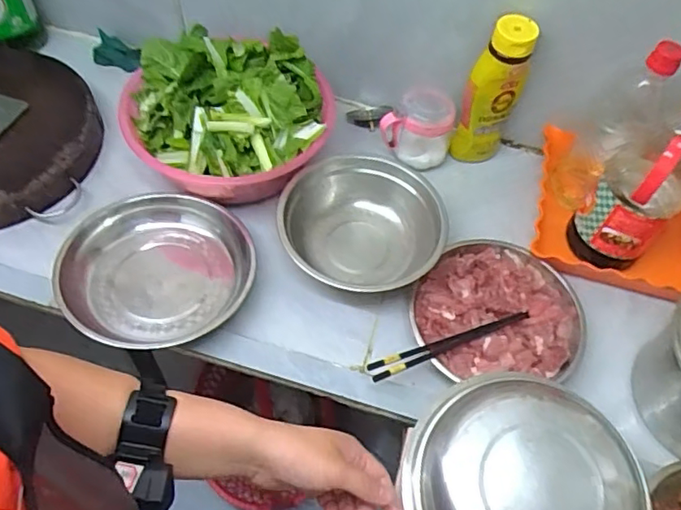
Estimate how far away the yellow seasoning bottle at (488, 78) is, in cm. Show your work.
Opposite edges: (520, 14), (467, 162)
Actual size ≈ 21.9 cm
Apparent size = √((520 - 467)² + (162 - 14)²) = 157 px
Focal length ≈ 580 px
Depth = focal length × actual size / apparent size = 580 × 21.9 / 157 = 80.9 cm
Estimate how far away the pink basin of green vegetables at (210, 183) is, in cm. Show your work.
Opposite edges: (119, 129), (334, 125)
Actual size ≈ 29.3 cm
Apparent size = √((334 - 119)² + (129 - 125)²) = 215 px
Depth = focal length × actual size / apparent size = 580 × 29.3 / 215 = 79.0 cm
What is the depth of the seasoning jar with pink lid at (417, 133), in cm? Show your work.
Opposite edges: (419, 87), (419, 170)
Actual size ≈ 12.2 cm
Apparent size = 170 - 87 = 83 px
Depth = focal length × actual size / apparent size = 580 × 12.2 / 83 = 85.3 cm
